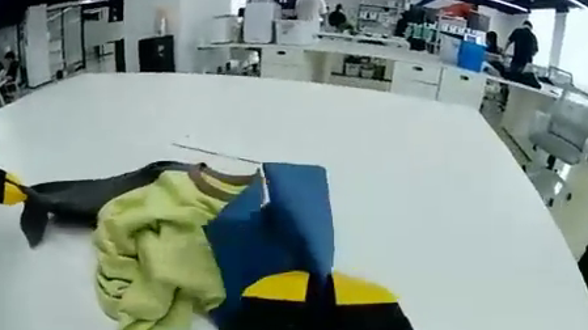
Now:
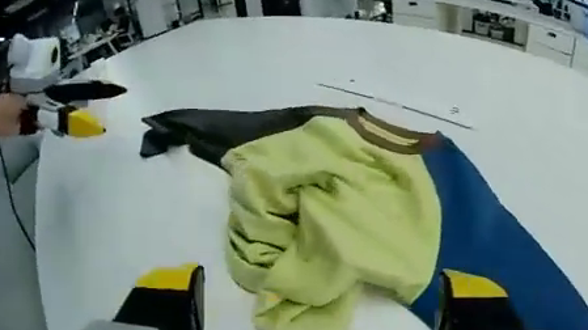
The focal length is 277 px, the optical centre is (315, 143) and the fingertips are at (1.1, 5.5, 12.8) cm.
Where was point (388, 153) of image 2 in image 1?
[214, 201]
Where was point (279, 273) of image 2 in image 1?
[128, 299]
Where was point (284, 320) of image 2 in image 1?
out of view
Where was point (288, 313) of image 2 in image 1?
[140, 329]
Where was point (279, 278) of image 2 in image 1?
[128, 303]
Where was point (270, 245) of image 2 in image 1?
[122, 280]
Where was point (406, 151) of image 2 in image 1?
[229, 197]
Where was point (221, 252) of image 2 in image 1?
[94, 292]
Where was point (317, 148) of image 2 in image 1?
[160, 199]
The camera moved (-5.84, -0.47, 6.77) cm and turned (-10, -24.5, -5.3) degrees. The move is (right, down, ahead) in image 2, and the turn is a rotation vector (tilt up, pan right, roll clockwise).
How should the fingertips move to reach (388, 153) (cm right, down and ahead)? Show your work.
In image 1: (214, 201)
Lens distortion: too large to triangulate
Depth by eye ~ 31.5 cm
Right of the camera ~ 8.5 cm
Down from the camera ~ 1.2 cm
From the fingertips = (right, down, depth) - fingertips = (8.5, 1.2, 31.5) - (1.1, 5.5, 12.8) = (7.4, -4.3, 18.7) cm
Would the fingertips close on that exact spot? no
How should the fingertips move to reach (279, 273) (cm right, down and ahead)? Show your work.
In image 1: (128, 299)
Lens distortion: too large to triangulate
Depth by eye ~ 18.6 cm
Right of the camera ~ -2.6 cm
Down from the camera ~ 9.5 cm
From the fingertips = (right, down, depth) - fingertips = (-2.6, 9.5, 18.6) - (1.1, 5.5, 12.8) = (-3.7, 4.0, 5.8) cm
Would the fingertips close on that exact spot? no
